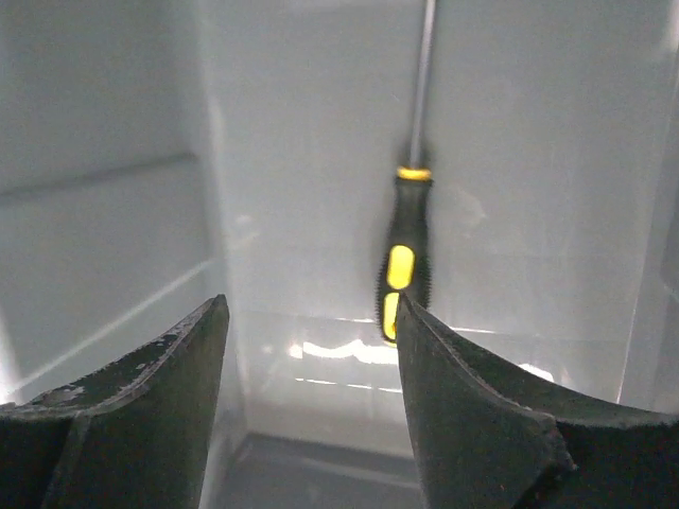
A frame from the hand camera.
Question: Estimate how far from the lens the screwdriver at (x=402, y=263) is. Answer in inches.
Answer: about 10.0in

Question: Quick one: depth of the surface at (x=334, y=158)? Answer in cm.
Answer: about 27.1cm

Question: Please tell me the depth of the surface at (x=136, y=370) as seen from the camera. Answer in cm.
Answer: about 8.5cm

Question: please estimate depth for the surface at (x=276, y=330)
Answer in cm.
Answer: about 32.0cm

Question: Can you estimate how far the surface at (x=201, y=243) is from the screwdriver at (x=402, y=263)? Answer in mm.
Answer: about 129mm

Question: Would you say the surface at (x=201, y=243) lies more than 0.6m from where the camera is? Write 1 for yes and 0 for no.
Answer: 0

